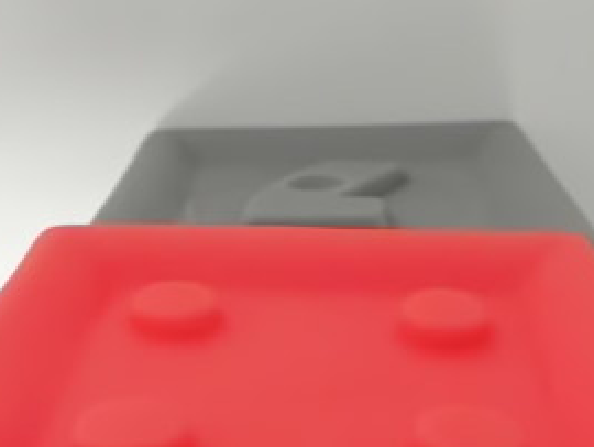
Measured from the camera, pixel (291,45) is 16 cm away.
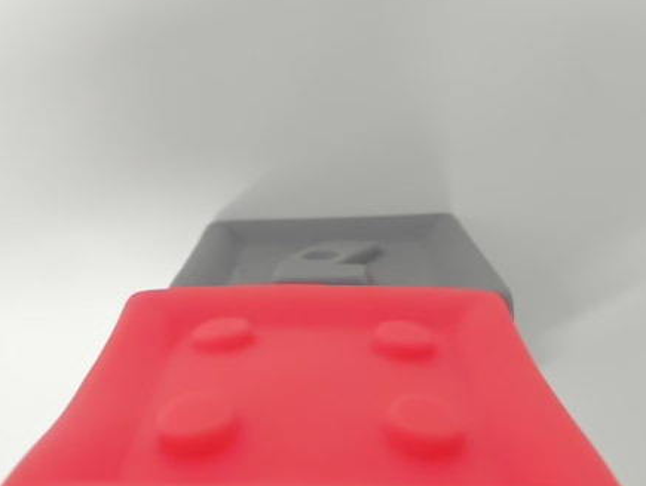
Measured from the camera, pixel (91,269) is 17 cm away.
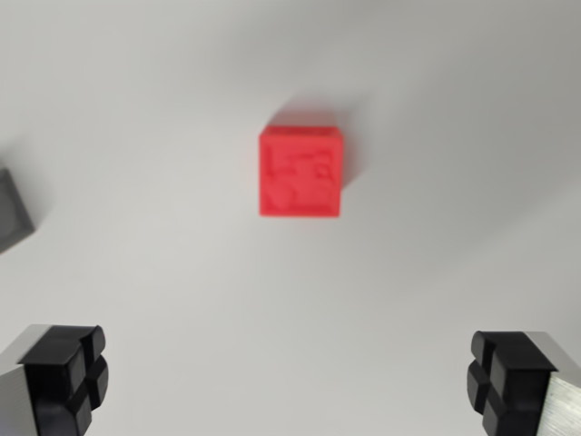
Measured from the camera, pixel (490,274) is 37 cm away.
